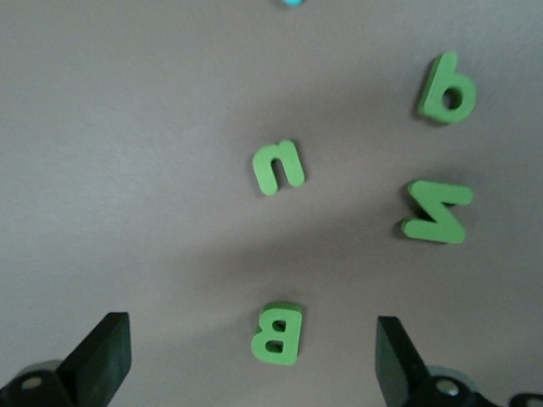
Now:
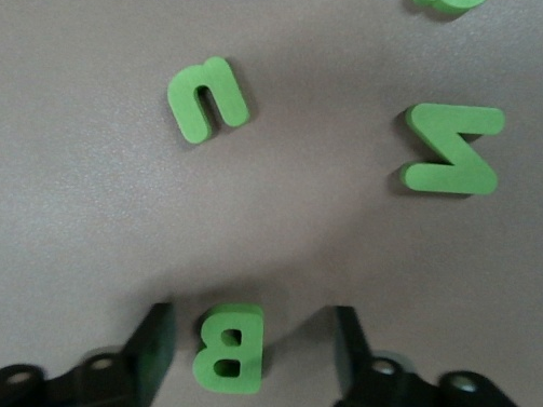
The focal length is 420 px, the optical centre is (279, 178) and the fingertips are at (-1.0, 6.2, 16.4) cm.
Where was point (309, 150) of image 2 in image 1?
[341, 204]
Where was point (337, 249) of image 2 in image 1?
[354, 271]
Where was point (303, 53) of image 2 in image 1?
[343, 140]
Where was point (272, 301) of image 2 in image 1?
[308, 303]
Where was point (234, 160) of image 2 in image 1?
[290, 207]
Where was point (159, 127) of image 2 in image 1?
[244, 182]
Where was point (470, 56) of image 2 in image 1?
[451, 153]
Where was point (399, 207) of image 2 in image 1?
[399, 247]
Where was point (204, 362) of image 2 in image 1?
[259, 341]
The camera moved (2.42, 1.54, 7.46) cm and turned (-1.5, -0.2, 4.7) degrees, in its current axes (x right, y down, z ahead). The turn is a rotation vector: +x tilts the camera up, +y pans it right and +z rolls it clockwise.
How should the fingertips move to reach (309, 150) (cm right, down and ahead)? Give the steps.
Same point in image 1: (341, 204)
Lens distortion: small
Corrected for the turn = (341, 204) rotated by (1.5, 0.2, -4.7) degrees = (344, 188)
Disparity in y = 188 - 150 = 38 px
Pixels from centre = 188 - 178 = 10 px
Depth = (focal length · move down - pixels from centre · move ahead) / disparity = (420 · 1.54 - 10 · 7.46) / 38 = (646.8 - 74.6) / 38 = 572.2 / 38 = 15.1 cm
Right of the camera = (x - centre x) · depth / focal length = (309 - 279) · 15.1 / 420 = 1.1 cm
Down from the camera = (y - centre y) · depth / focal length = (150 - 178) · 15.1 / 420 = -1.0 cm
From the fingertips = (right, down, depth) - fingertips = (1.1, -1.0, 15.1) - (-1.0, 6.2, 16.4) = (2.1, -7.2, -1.3) cm
Between the fingers? no
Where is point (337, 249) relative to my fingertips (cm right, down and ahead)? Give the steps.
Same point in image 1: (354, 271)
Lens distortion: small
Corrected for the turn = (354, 271) rotated by (1.5, 0.2, -4.7) degrees = (362, 253)
Disparity in x = 362 - 337 = 25 px
Pixels from centre = 362 - 279 = 83 px
Depth = (focal length · move right - pixels from centre · move ahead) / disparity = (420 · 2.42 - 83 · 7.46) / 25 = (1016.4 - 619.18) / 25 = 397.22 / 25 = 15.9 cm
Right of the camera = (x - centre x) · depth / focal length = (337 - 279) · 15.9 / 420 = 2.2 cm
Down from the camera = (y - centre y) · depth / focal length = (249 - 178) · 15.9 / 420 = 2.7 cm
From the fingertips = (right, down, depth) - fingertips = (2.2, 2.7, 15.9) - (-1.0, 6.2, 16.4) = (3.2, -3.5, -0.5) cm
Between the fingers? no
